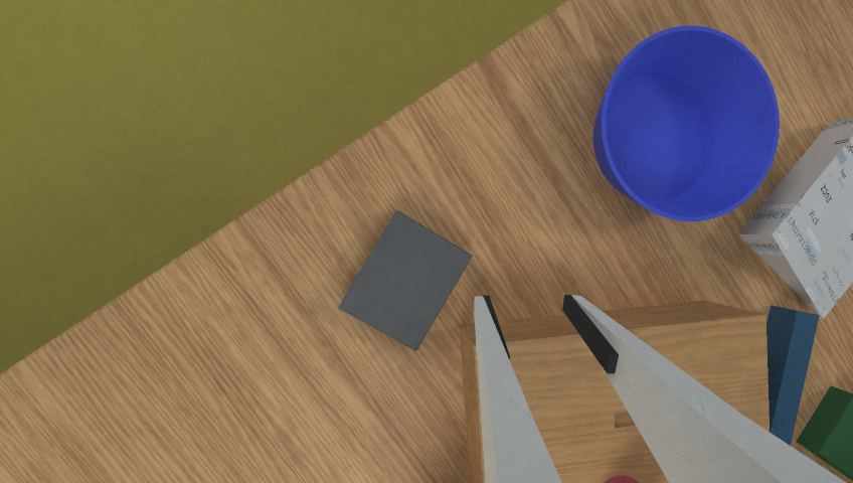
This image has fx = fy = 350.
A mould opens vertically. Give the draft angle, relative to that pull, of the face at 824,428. ~0 deg
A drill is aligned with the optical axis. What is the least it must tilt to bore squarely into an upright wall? ~84 deg
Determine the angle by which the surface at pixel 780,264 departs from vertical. ~0 deg
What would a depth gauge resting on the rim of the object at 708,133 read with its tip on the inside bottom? ~0.030 m
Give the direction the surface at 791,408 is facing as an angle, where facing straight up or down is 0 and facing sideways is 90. ~0 deg
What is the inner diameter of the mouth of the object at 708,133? ~0.118 m
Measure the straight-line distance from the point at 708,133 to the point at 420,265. ~0.233 m
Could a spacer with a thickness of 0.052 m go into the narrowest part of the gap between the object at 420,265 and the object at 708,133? yes
